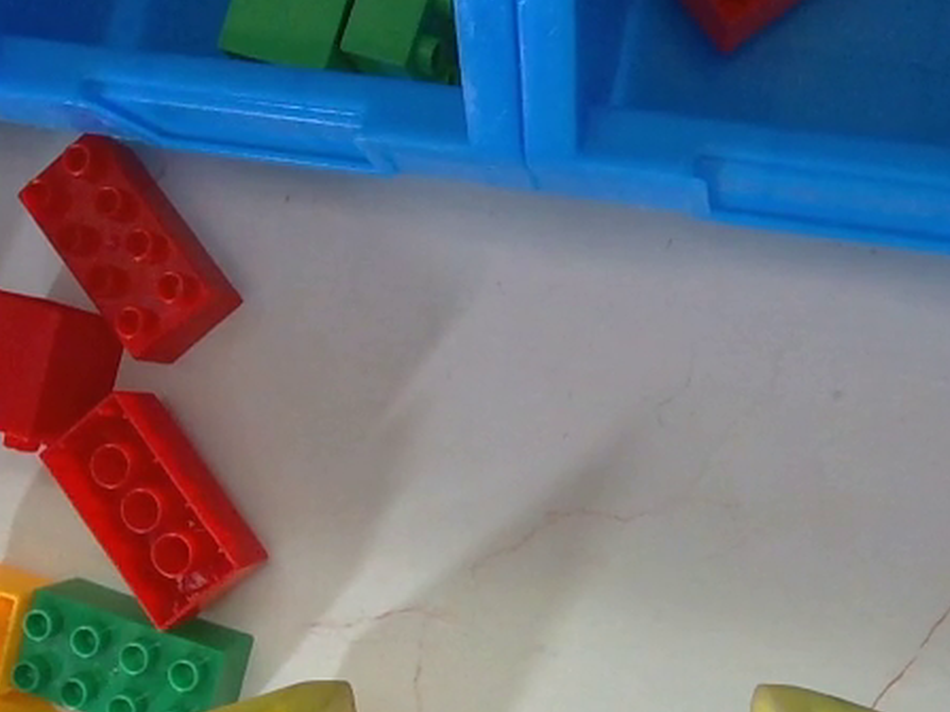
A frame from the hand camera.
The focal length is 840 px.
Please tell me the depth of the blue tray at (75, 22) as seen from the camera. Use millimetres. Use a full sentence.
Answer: The blue tray at (75, 22) has a depth from the camera of 234 mm.
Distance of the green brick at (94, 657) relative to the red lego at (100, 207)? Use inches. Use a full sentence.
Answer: Measured in 3D, the distance from the red lego at (100, 207) to the green brick at (94, 657) is 5 in.
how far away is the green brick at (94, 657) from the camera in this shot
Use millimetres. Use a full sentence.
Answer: Seen from the camera, the green brick at (94, 657) lies at a depth of 244 mm.
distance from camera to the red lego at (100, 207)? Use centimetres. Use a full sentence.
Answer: From the viewpoint of this photo, the red lego at (100, 207) is 24 cm away.
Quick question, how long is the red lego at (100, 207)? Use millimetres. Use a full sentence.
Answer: The maximum extent of the red lego at (100, 207) is roughly 64 mm.
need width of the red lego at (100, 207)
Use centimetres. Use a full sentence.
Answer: The width of the red lego at (100, 207) is 3 cm.
